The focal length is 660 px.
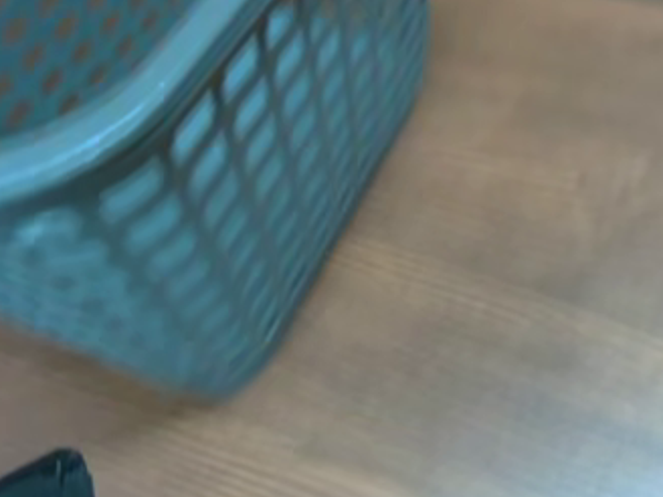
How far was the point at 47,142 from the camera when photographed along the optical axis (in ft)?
0.726

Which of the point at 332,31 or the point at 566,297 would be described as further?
the point at 566,297

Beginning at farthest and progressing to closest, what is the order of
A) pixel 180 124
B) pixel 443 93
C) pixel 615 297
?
pixel 443 93, pixel 615 297, pixel 180 124

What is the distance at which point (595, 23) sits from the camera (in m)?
0.624

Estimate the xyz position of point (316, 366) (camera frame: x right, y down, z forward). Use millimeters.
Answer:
(-9, 82, 459)

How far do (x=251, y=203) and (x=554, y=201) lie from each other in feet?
0.903

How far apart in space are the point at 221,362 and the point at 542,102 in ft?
1.188

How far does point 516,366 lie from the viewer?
433mm

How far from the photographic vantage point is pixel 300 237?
417mm

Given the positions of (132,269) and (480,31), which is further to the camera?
(480,31)

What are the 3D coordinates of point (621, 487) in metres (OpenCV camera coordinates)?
(0.176, 0.146, 0.377)

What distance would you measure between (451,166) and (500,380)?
196 mm

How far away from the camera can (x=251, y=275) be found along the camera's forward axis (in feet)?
1.234

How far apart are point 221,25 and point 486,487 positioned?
302 millimetres

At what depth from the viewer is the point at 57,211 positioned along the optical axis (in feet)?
0.799

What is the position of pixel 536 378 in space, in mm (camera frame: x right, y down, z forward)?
(138, 88, 426)

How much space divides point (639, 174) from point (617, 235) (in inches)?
2.64

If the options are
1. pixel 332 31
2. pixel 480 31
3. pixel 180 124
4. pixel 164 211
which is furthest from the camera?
pixel 480 31

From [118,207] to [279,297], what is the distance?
7.22 inches

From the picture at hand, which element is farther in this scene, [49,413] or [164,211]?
[49,413]

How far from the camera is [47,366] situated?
495 mm

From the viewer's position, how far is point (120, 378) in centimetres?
48.0

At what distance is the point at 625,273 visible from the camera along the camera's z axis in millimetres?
460
